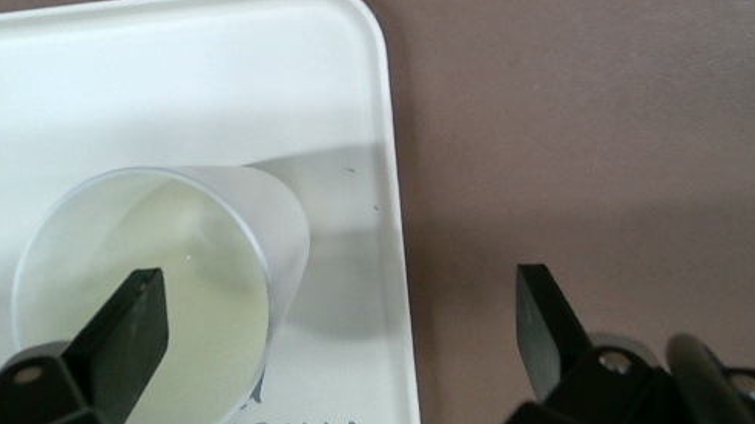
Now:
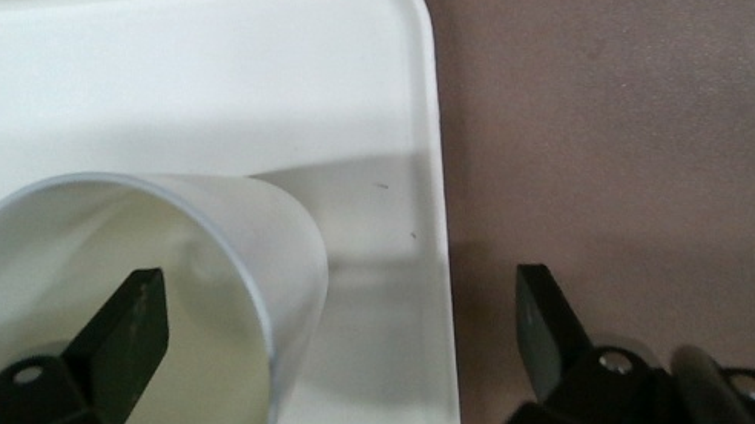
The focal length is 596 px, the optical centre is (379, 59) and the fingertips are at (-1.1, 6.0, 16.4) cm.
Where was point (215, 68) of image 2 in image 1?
[213, 79]
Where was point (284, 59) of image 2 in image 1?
[269, 71]
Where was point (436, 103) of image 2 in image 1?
[390, 104]
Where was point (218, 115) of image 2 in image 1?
[218, 117]
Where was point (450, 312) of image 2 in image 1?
[404, 265]
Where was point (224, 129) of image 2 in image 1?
[223, 128]
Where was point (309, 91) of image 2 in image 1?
[290, 97]
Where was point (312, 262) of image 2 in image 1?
[296, 230]
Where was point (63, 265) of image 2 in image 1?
[106, 236]
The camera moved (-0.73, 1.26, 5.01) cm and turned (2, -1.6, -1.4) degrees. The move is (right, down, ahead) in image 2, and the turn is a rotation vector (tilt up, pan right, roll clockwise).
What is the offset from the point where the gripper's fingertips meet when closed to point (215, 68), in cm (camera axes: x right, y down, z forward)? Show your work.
Match in image 1: (213, 79)
Lens distortion: small
With the camera's turn undone = (213, 79) rotated by (-2, 1.6, 1.4) degrees = (230, 96)
Disparity in y = 96 − 68 = 28 px
Pixels from centre = 96 − 59 = 37 px
Depth = (focal length × move down − pixels from centre × move ahead) ÷ disparity = (596 × 1.26 − 37 × 5.01) ÷ 28 = (750.96 − 185.37) ÷ 28 = 565.59 ÷ 28 = 20.2 cm
Right of the camera = (x − centre x) × depth ÷ focal length = (215 − 379) × 20.2 ÷ 596 = -5.6 cm
Down from the camera = (y − centre y) × depth ÷ focal length = (68 − 59) × 20.2 ÷ 596 = 0.3 cm
Offset = (right, down, depth) − fingertips = (-5.6, 0.3, 20.2) − (-1.1, 6.0, 16.4) = (-4.5, -5.7, 3.8) cm
Between the fingers? no
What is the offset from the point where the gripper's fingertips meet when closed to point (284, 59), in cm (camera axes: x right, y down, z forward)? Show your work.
Match in image 1: (269, 71)
Lens distortion: small
With the camera's turn undone = (269, 71) rotated by (-2, 1.6, 1.4) degrees = (285, 89)
Disparity in y = 89 − 59 = 30 px
Pixels from centre = 89 − 59 = 30 px
Depth = (focal length × move down − pixels from centre × move ahead) ÷ disparity = (596 × 1.26 − 30 × 5.01) ÷ 30 = (750.96 − 150.3) ÷ 30 = 600.66 ÷ 30 = 20.0 cm
Right of the camera = (x − centre x) × depth ÷ focal length = (284 − 379) × 20.0 ÷ 596 = -3.2 cm
Down from the camera = (y − centre y) × depth ÷ focal length = (59 − 59) × 20.0 ÷ 596 = 0.0 cm
Offset = (right, down, depth) − fingertips = (-3.2, 0.0, 20.0) − (-1.1, 6.0, 16.4) = (-2.1, -6.0, 3.6) cm
Between the fingers? no
